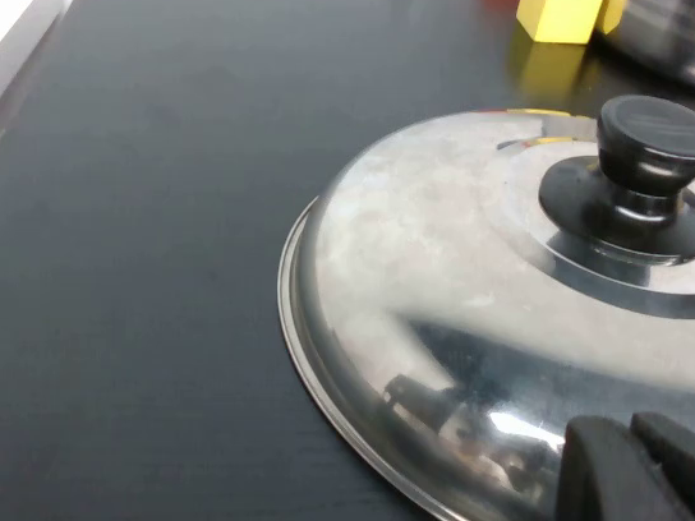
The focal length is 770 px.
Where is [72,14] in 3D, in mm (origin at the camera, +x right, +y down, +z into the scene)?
(-152, -136, 427)

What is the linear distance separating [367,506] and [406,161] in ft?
0.41

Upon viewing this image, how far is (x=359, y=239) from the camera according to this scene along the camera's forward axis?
0.808 feet

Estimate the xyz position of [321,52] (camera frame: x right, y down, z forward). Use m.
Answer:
(-0.015, -0.116, 0.436)

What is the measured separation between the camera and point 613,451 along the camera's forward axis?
9.8cm

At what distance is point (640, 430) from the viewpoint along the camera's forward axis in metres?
0.10

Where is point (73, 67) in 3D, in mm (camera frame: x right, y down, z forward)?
(-134, -95, 378)

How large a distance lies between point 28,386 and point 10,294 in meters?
0.04

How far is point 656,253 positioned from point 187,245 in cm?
15.6

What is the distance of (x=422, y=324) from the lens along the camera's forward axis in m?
0.22

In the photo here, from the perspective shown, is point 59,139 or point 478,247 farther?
point 59,139

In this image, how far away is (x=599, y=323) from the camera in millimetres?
214

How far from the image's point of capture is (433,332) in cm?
21.3

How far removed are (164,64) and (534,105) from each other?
196mm

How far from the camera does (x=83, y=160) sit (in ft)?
1.03

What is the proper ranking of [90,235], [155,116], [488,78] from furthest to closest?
1. [488,78]
2. [155,116]
3. [90,235]

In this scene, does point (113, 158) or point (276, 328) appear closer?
point (276, 328)

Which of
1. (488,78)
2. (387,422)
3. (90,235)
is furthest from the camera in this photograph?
(488,78)

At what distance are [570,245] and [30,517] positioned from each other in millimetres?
166

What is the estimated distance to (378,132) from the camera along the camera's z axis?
0.37 m

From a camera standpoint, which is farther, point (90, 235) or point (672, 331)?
point (90, 235)

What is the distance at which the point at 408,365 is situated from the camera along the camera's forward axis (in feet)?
0.69

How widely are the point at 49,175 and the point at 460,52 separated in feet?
0.86
